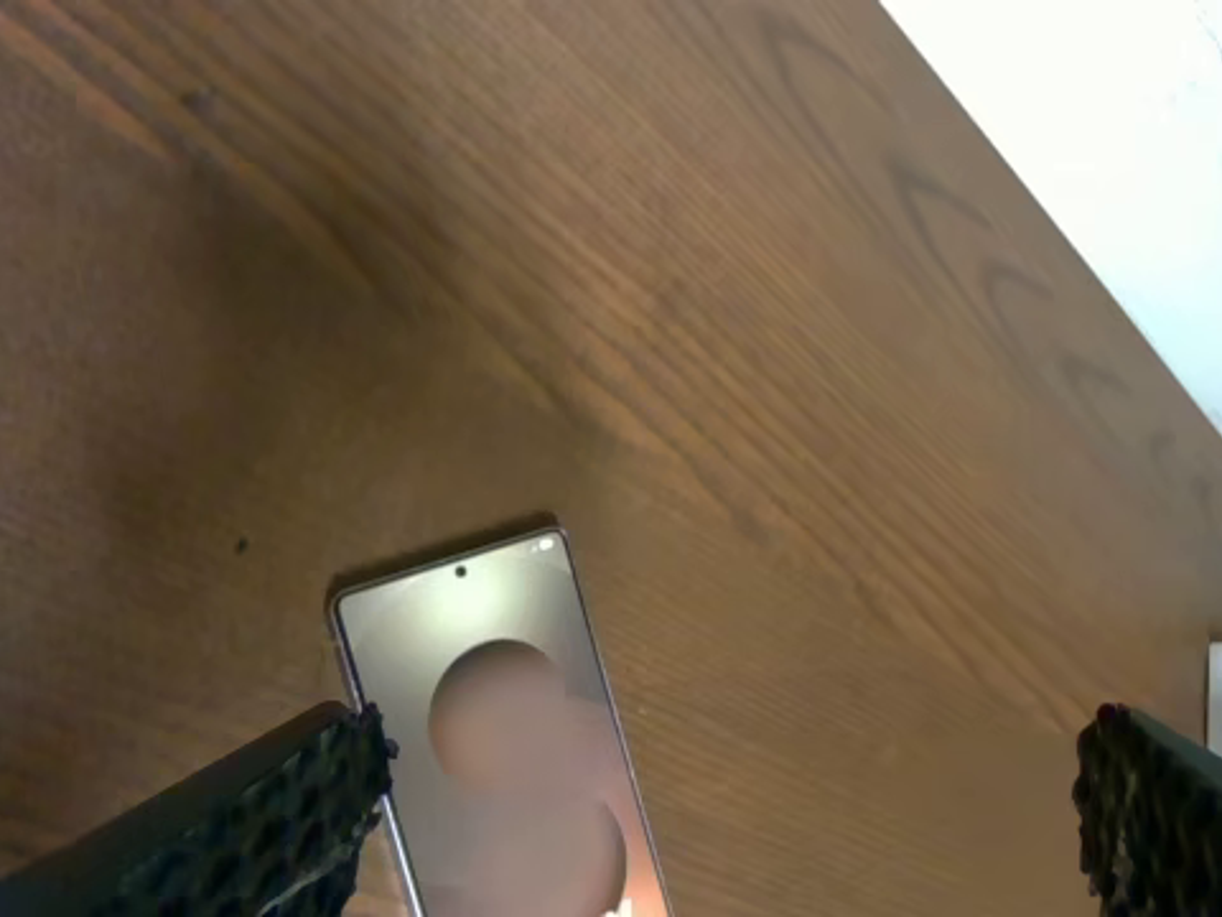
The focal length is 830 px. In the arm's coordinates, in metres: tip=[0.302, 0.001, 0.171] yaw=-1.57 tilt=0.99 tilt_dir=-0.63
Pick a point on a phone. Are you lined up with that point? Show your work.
Phone: at (464, 635)
Where the gripper would land if it went straight down: (284, 713)
Error right in the image ≈ 0.045 m
Error up in the image ≈ 0.024 m
Image right, in the arm's axes = (cos(yaw), sin(yaw)) = (cos(-1.57), sin(-1.57)) = (0.001, -1.000)
Image up, in the arm's axes = (-sin(yaw), cos(yaw)) = (1.000, 0.001)
Move = error right * image right + error up * image up = 0.045 * (0.001, -1.000) + 0.024 * (1.000, 0.001) = (0.024, -0.045) m
Target = tip + move = (0.302, 0.001) + (0.024, -0.045) = (0.326, -0.044) m
Length of the move = sqrt(0.024^2 + (-0.045)^2) = 0.051 m
Lined up (within 0.02 m)? 0.051 >= 0.02, so no
